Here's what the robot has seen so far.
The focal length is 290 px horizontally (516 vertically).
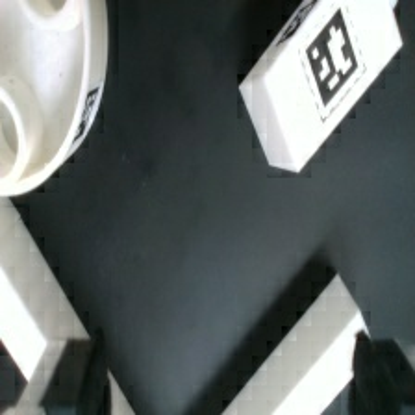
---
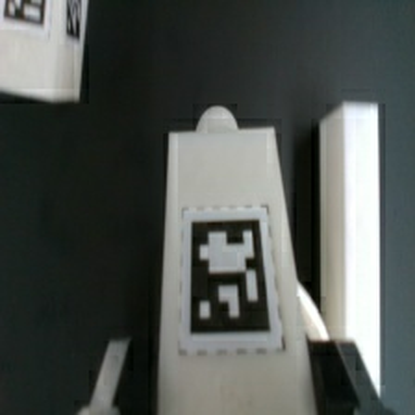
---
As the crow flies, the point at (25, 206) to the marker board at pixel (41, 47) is 2.3 inches.
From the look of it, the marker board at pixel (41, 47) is 5.8 inches from the camera.
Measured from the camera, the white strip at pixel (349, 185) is 6.3 inches away.
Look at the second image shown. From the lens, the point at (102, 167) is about 7.1 inches away.
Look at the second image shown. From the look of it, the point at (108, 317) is 7.0 inches from the camera.
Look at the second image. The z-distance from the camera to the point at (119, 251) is 7.1 inches.
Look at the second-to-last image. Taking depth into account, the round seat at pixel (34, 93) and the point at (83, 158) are 1.3 inches apart.
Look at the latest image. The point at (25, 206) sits 6.9 inches from the camera.
